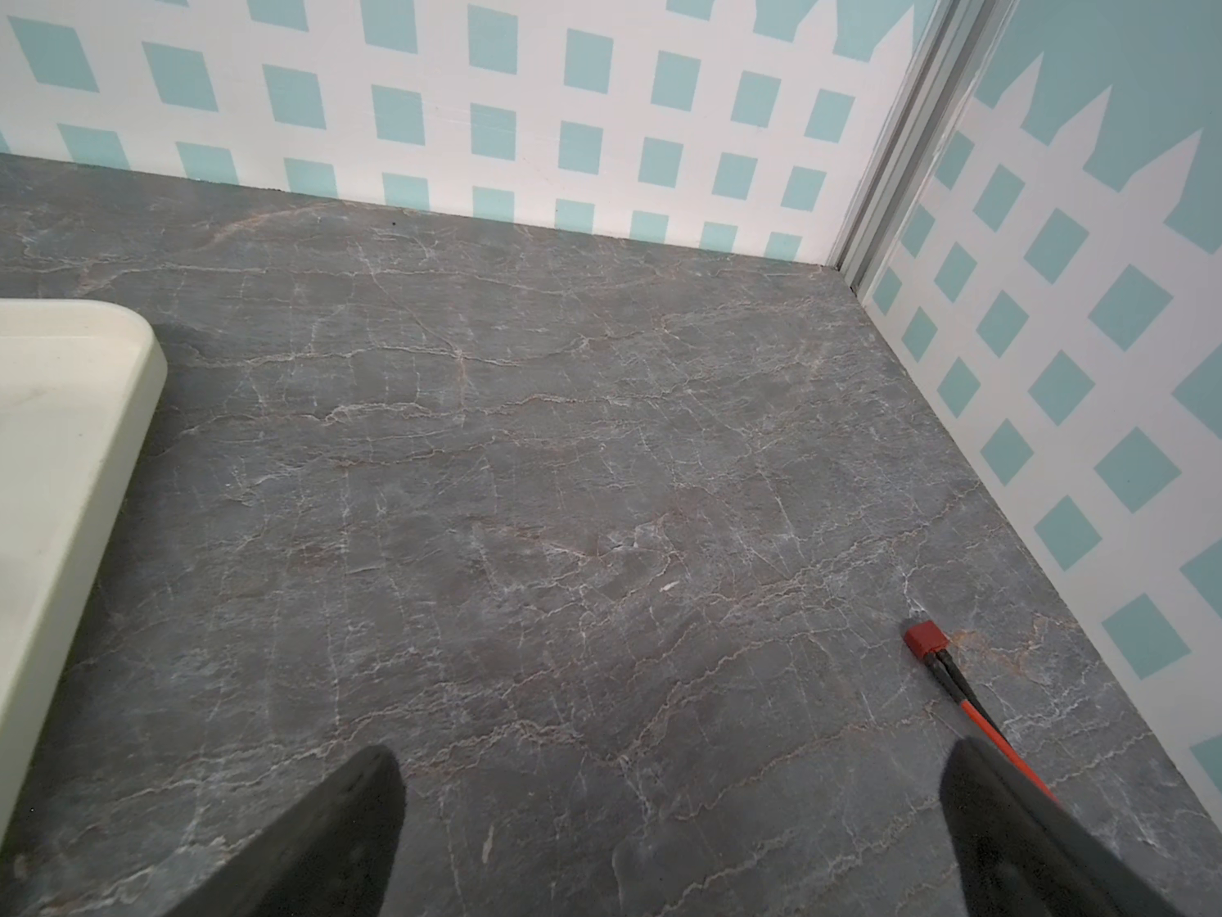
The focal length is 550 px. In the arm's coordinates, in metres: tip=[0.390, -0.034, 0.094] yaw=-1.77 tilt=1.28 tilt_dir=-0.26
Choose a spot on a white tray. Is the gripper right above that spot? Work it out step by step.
White tray: at (25, 383)
Going straight down, the gripper lands at: (606, 901)
Offset right in the picture ≈ -0.240 m
Offset up in the picture ≈ 0.140 m
Picture right, in the arm's axes = (cos(yaw), sin(yaw)) = (cos(-1.77), sin(-1.77)) = (-0.198, -0.980)
Picture up, in the arm's axes = (-sin(yaw), cos(yaw)) = (0.980, -0.198)
Move = offset right × picture right + offset up × picture up = -0.240 × (-0.198, -0.980) + 0.140 × (0.980, -0.198) = (0.185, 0.207) m
Goal = tip + move = (0.390, -0.034) + (0.185, 0.207) = (0.575, 0.173) m
Length of the move = √(0.185² + 0.207²) = 0.278 m
Lined up (within 0.02 m)? 0.278 ≥ 0.02, so no
